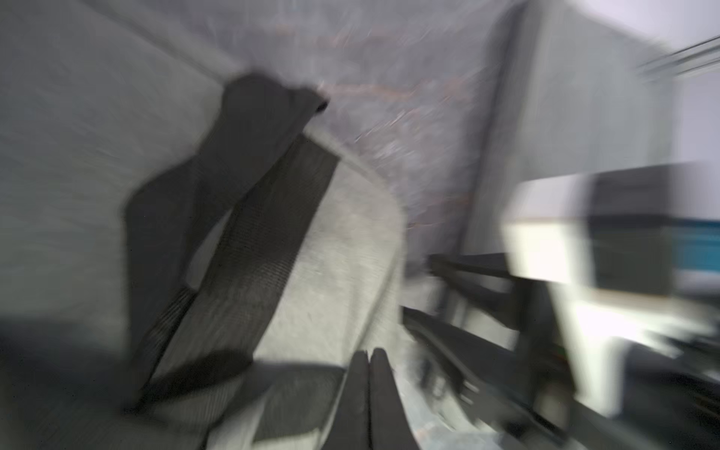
Prompt: Between the surface at (108, 104) and the surface at (569, 127), what's the distance? I need it in cm. Leave out the unit.
Response: 33.3

Prompt: What depth does the camera see the surface at (483, 67) at? I need it in cm. Leave out the unit.
Response: 24.1

Prompt: Which is the far one, the surface at (420, 35) or the surface at (108, 104)?
Response: surface at (420, 35)

